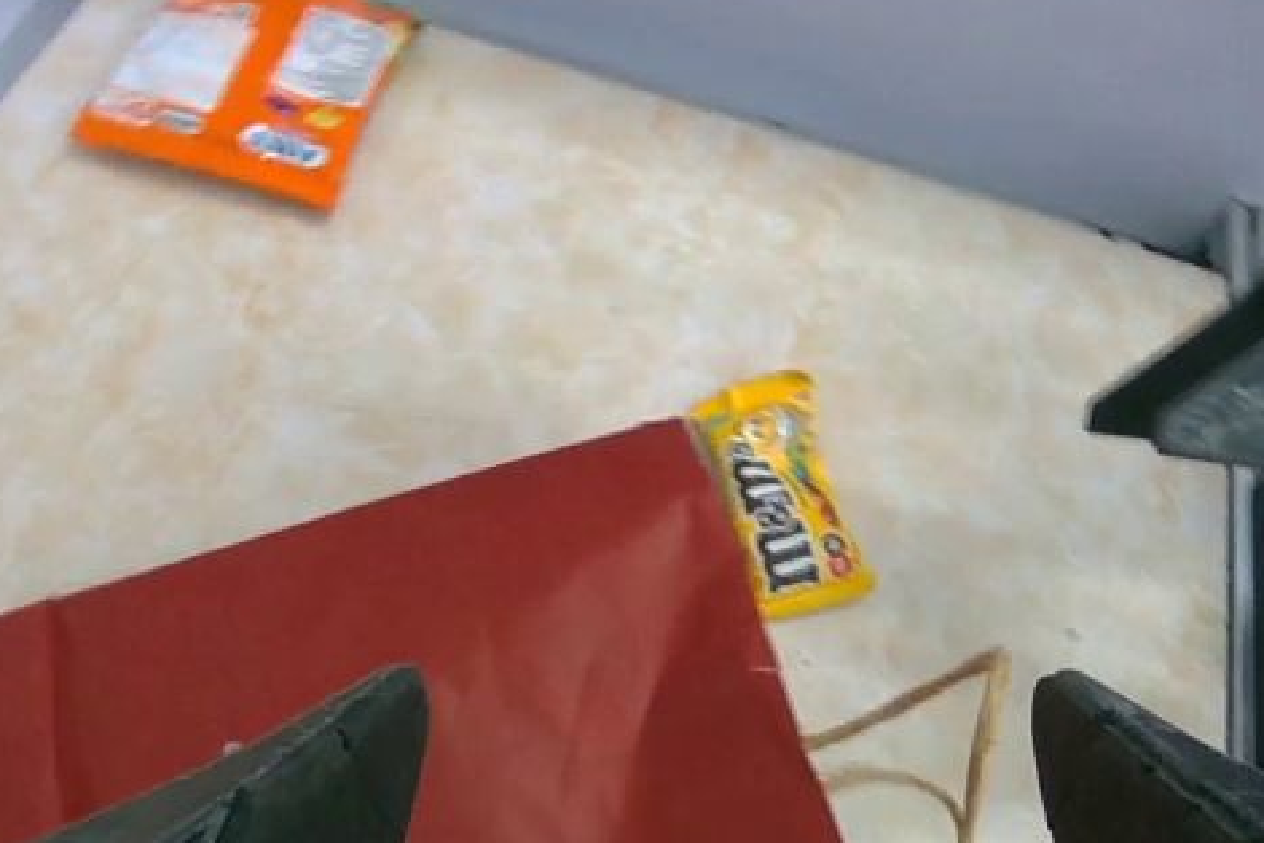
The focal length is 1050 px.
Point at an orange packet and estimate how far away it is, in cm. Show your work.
Location: (256, 79)
Edge pixels: (148, 30), (361, 131)
Apparent size = √((361 - 148)² + (131 - 30)²) = 236 px
True size ≈ 12.7 cm
Depth = focal length × true size / apparent size = 1050 × 12.7 / 236 = 56.5 cm
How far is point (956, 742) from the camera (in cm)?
49.1
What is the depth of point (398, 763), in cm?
13.7
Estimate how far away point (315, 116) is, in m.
0.56
